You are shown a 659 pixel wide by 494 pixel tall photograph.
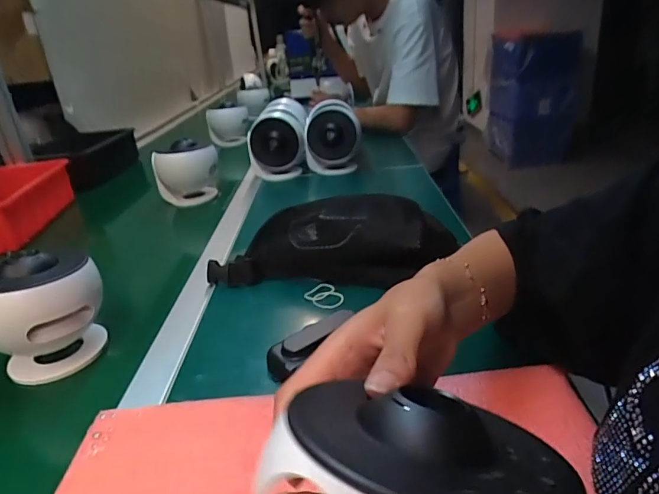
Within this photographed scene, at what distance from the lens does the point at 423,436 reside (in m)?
0.151

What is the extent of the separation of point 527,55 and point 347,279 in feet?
7.480

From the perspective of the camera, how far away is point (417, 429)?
0.504 feet

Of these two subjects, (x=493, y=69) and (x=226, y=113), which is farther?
(x=493, y=69)

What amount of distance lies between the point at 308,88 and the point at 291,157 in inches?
42.73

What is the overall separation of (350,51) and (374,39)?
0.114m

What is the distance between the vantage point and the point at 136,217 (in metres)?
1.279

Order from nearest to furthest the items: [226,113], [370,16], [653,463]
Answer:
1. [653,463]
2. [370,16]
3. [226,113]

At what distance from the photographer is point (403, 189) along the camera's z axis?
0.992 m

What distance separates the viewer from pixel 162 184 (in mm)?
899

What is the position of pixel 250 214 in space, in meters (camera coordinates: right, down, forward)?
(-0.135, -0.056, 0.777)

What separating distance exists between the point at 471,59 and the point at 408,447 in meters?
2.694

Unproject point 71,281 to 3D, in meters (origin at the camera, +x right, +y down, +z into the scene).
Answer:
(-0.242, 0.032, 0.428)

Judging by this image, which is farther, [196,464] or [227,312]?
[227,312]

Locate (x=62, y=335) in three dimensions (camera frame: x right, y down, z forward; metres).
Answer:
(-0.256, 0.085, 0.439)

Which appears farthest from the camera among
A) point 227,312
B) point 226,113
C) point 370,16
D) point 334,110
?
point 226,113

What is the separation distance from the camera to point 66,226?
100.8 centimetres

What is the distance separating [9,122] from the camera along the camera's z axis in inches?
38.09

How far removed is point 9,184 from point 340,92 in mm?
960

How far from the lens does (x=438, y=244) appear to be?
1.763 feet

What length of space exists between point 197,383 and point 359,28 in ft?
3.431

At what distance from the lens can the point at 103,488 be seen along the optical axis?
0.310 metres

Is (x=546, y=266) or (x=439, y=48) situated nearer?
(x=546, y=266)
